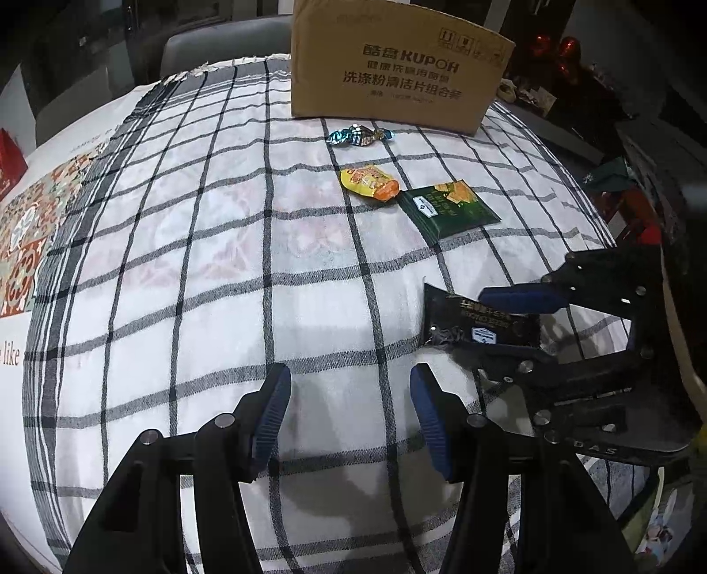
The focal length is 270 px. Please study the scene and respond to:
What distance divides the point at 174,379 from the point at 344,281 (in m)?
0.12

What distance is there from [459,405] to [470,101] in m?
0.32

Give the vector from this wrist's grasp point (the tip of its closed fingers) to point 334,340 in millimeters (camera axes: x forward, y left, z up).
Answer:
(17, 8, 13)

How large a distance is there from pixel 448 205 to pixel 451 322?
100 mm

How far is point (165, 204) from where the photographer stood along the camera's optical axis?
17.8cm

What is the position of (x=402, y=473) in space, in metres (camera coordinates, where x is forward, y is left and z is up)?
(0.120, -0.027, -0.091)

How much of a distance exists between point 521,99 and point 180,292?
2.56 meters

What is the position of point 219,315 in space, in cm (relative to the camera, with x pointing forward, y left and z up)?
(14.5, 7.6, -0.9)

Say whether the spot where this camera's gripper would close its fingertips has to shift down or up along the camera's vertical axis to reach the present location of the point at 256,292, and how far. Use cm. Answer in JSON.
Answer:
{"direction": "up", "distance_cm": 3.9}

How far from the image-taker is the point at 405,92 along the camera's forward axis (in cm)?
22.4

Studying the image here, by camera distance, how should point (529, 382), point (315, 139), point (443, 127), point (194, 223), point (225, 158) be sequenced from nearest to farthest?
point (529, 382) → point (194, 223) → point (225, 158) → point (315, 139) → point (443, 127)

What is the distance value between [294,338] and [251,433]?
7.5 cm

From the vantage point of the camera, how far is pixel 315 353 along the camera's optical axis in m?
0.14

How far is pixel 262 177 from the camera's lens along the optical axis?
0.20 m

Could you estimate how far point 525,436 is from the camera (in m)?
0.07

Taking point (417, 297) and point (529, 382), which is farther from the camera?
point (417, 297)

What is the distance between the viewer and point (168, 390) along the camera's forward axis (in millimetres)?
122

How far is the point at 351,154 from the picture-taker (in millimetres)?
224

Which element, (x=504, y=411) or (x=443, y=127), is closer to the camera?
(x=504, y=411)

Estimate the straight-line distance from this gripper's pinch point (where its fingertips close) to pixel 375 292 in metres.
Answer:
0.05

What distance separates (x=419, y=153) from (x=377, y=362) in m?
0.21

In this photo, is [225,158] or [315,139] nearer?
[225,158]

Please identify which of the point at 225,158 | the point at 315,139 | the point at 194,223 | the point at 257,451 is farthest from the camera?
the point at 315,139

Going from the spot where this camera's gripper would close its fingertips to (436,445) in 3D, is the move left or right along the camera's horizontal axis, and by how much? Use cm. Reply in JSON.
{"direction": "right", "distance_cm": 2.8}

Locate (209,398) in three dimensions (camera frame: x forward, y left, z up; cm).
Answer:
(12.4, 7.5, -5.2)

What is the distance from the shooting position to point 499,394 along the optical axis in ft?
0.47

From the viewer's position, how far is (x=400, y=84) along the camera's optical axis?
21.5cm
